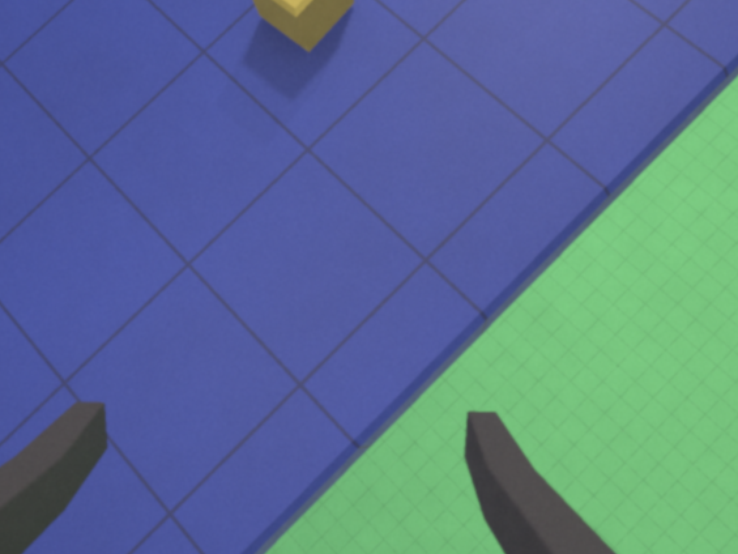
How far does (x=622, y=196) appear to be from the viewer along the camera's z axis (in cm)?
89.9

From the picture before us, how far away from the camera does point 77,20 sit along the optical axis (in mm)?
197

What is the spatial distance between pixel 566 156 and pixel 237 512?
0.380ft

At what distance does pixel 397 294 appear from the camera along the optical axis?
0.555ft

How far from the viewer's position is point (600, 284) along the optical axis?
0.88 m

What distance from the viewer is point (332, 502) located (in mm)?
855

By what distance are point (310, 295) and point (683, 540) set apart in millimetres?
789

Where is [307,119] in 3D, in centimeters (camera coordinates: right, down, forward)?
(-1.6, -4.1, 18.2)

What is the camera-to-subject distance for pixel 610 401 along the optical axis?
84.6 centimetres

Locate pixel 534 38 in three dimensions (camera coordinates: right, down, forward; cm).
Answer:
(4.3, -6.1, 18.0)

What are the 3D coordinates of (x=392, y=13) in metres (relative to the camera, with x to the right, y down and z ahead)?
(0.006, -0.070, 0.186)

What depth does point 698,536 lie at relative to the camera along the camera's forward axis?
804 millimetres

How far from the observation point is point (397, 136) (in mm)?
178

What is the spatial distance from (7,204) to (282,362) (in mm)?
89

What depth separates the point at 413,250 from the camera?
17.1 cm
